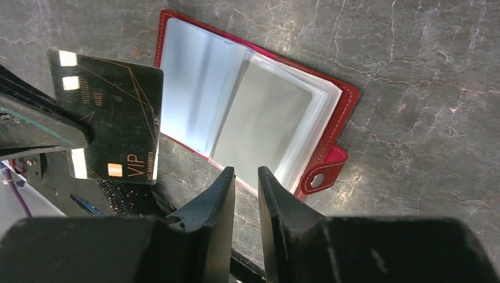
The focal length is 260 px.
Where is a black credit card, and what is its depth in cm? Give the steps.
Location: (108, 89)
Edges: (66, 114), (159, 120)
Size in the image = sqrt((159 - 66)^2 + (120 - 114)^2) = 93 px
Real size: about 5.1 cm
Depth = focal length * real size / size in the image = 260 * 5.1 / 93 = 14.3 cm
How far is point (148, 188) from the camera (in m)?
0.263
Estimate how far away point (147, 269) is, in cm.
3.4
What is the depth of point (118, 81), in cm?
13.5
